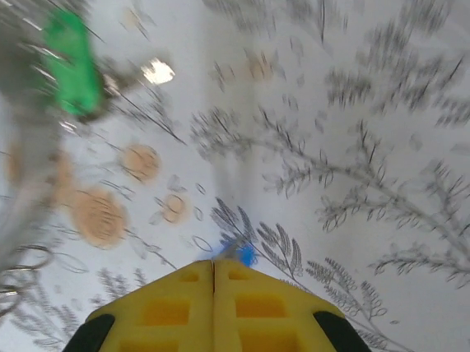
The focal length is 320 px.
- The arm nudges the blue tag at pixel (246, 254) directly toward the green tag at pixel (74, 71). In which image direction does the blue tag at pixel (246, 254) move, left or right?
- left
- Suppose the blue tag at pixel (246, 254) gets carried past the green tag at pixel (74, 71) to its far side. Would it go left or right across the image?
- left
